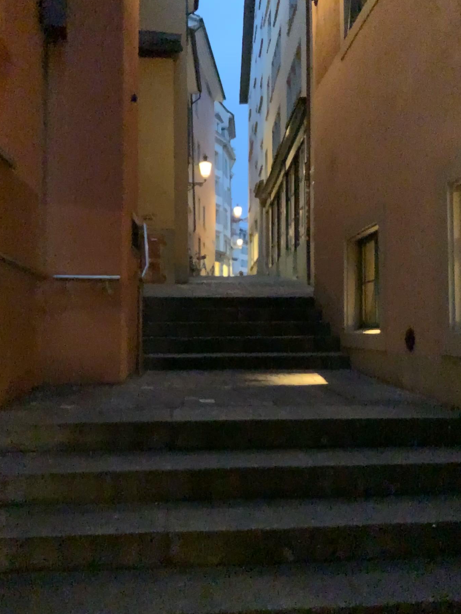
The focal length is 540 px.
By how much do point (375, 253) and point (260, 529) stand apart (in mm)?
2886

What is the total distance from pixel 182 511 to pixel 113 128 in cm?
312

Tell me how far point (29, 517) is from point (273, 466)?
1123 mm

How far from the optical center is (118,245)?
430 cm

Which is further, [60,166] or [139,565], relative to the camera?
[60,166]

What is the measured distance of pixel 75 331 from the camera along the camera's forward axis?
4.21 meters

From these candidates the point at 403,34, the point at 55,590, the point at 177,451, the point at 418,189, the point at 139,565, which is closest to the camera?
the point at 55,590

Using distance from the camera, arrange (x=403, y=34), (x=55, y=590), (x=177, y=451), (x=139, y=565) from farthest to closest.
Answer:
(x=403, y=34) > (x=177, y=451) > (x=139, y=565) > (x=55, y=590)

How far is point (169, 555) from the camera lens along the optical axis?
2.20 meters

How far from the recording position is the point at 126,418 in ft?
9.56

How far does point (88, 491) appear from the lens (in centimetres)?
252

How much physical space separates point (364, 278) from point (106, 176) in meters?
2.39

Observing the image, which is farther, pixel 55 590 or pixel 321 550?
pixel 321 550

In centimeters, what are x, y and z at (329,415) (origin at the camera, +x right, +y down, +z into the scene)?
(55, 61, 303)

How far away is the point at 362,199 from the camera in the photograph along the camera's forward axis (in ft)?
16.0

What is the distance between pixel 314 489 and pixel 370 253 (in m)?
2.59

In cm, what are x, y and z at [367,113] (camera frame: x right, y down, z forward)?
(120, -170, 477)

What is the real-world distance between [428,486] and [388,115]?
2923mm

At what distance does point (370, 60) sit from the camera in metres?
4.73

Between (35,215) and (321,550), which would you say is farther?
(35,215)

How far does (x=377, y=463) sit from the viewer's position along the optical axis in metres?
2.73

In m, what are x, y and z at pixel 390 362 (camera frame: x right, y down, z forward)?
(1.26, 0.44, 4.30)

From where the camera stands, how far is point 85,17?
431 cm
